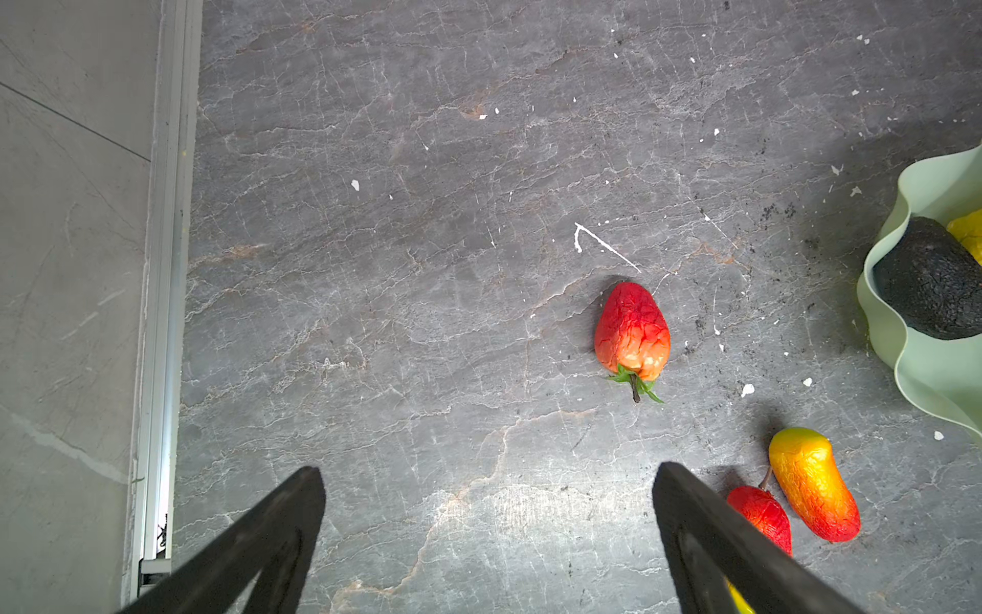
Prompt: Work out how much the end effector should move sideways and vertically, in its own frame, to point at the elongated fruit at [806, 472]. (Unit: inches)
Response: The gripper should go 9 in to the right and 5 in down.

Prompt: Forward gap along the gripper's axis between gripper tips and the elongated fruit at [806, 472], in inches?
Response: Still 4 in.

